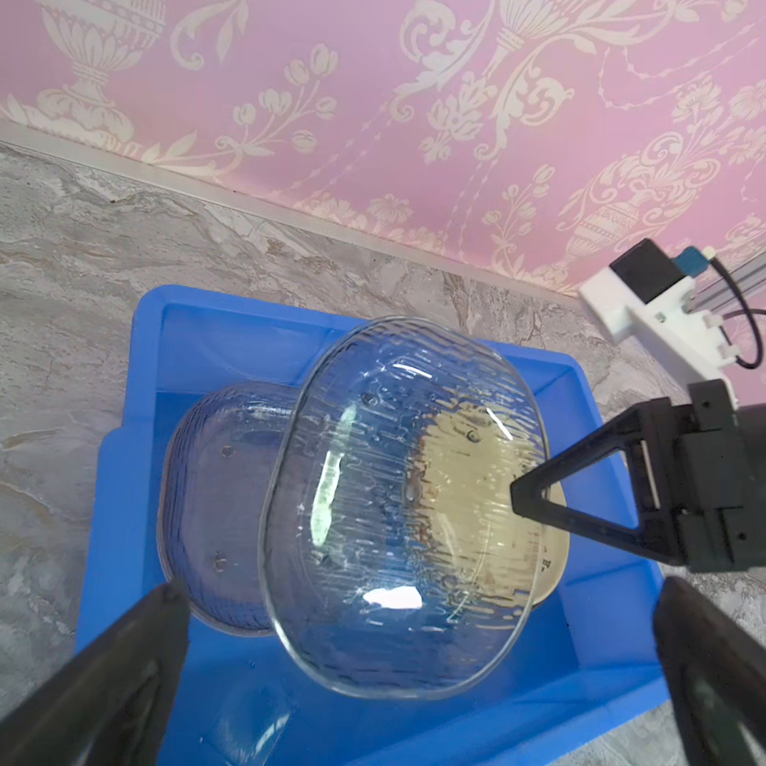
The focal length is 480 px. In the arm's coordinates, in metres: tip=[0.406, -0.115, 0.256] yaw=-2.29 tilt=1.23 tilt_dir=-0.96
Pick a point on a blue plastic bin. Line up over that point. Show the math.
Blue plastic bin: at (334, 732)
Spot straight below the gripper: (165, 696)
Error right in the picture ≈ 0.096 m
Error up in the picture ≈ -0.012 m
Picture right, in the arm's axes = (cos(yaw), sin(yaw)) = (cos(-2.29), sin(-2.29)) = (-0.659, -0.752)
Picture up, in the arm's axes = (-sin(yaw), cos(yaw)) = (0.752, -0.659)
Move = error right × picture right + error up × picture up = 0.096 × (-0.659, -0.752) + (-0.012) × (0.752, -0.659) = (-0.072, -0.064) m
New position = tip + move = (0.406, -0.115) + (-0.072, -0.064) = (0.334, -0.179) m
Distance to move = √((-0.072)² + (-0.064)²) = 0.096 m
Lined up before the move (within 0.02 m)? 0.096 ≥ 0.02, so no
